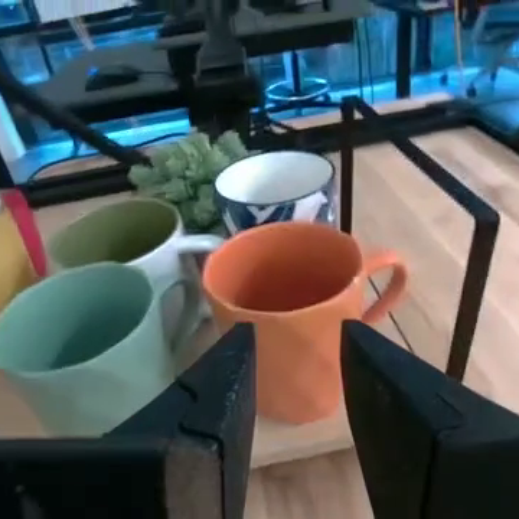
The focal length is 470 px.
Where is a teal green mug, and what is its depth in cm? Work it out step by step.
Pixel: (81, 374)
Opposite edges: (25, 398), (159, 284)
Size in pixels = √((159 - 25)² + (398 - 284)²) = 176 px
True size ≈ 8.4 cm
Distance = focal length × true size / size in pixels = 470 × 8.4 / 176 = 22.4 cm
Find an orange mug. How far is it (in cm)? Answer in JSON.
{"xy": [286, 273], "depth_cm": 29.6}
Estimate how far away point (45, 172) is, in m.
0.813
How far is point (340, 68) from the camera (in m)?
3.405
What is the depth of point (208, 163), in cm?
41.7
